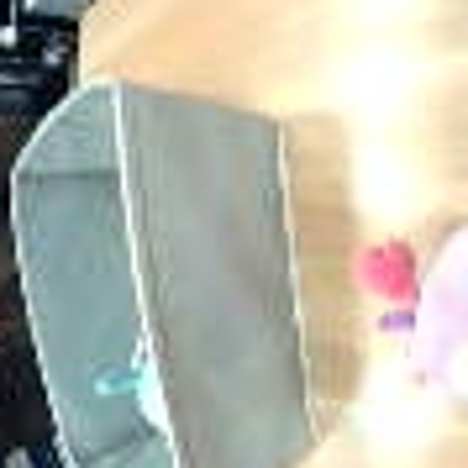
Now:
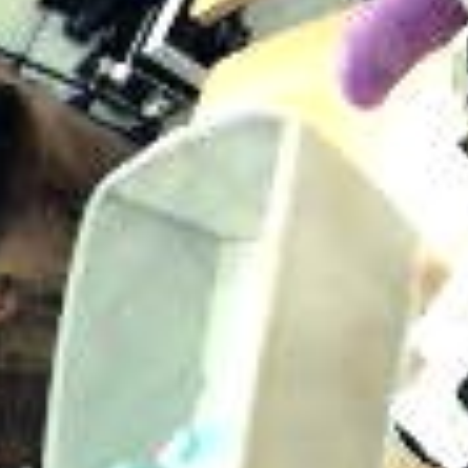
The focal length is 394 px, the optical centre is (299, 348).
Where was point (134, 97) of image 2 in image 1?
[30, 51]
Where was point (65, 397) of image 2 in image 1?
[48, 344]
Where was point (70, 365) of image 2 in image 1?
[43, 319]
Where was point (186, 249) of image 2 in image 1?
[105, 193]
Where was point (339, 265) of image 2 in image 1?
[195, 177]
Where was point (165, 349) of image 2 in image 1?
[114, 280]
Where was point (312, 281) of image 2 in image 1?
[173, 197]
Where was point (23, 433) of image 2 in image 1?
[41, 404]
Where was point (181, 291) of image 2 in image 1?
[111, 229]
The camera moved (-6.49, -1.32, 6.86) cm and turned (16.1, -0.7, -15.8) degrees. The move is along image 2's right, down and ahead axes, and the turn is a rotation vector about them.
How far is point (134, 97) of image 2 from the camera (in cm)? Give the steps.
Same point in image 1: (30, 51)
Lens distortion: too large to triangulate
Depth by eye ≈ 203.6 cm
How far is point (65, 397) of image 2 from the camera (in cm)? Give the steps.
Same point in image 1: (48, 344)
Lens distortion: too large to triangulate
Depth by eye ≈ 30.7 cm
